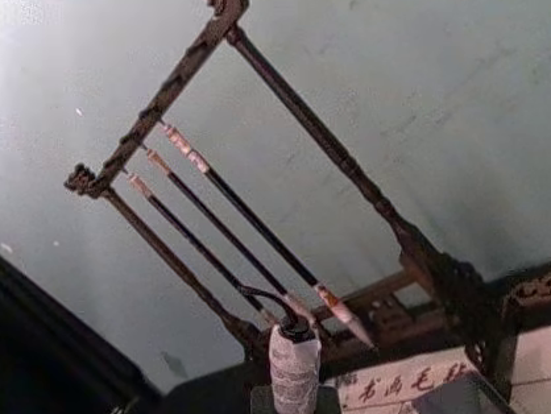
### How far away from the viewer does pixel (425,135) sit (m)? Use a full sentence.
The distance from the camera to pixel (425,135) is 0.459 m.

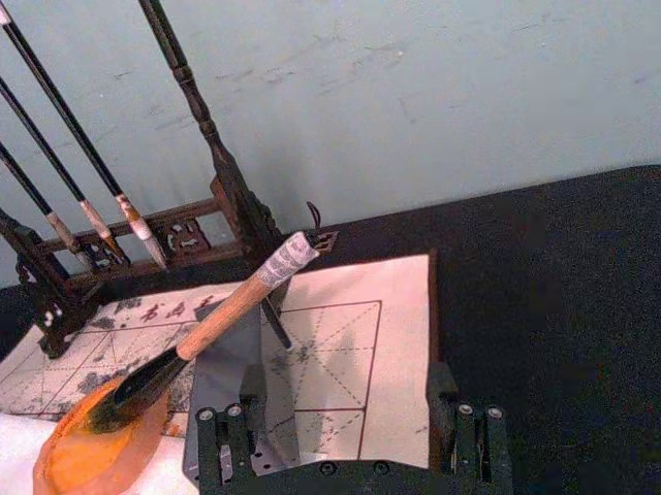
### How far away from the viewer does pixel (653,150) sit (m)? Use a full sentence.
The distance from the camera to pixel (653,150) is 0.355 m.

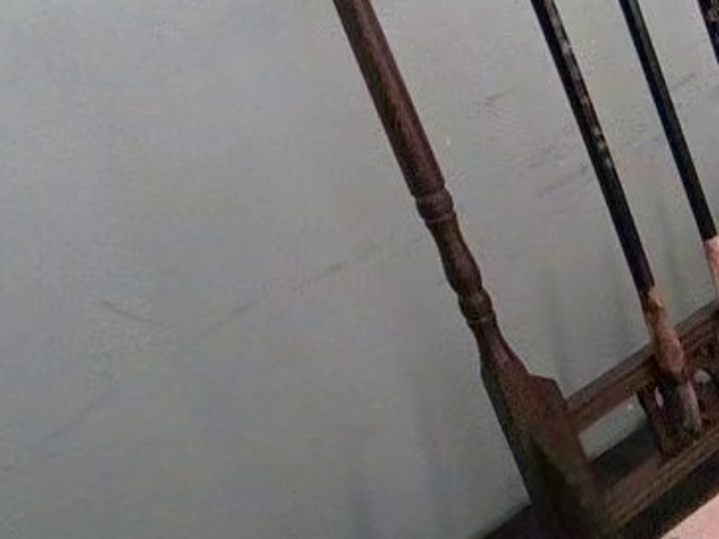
### How far away from the viewer does pixel (232,247) sit (m)? Use a full sentence.
The distance from the camera to pixel (232,247) is 0.360 m.

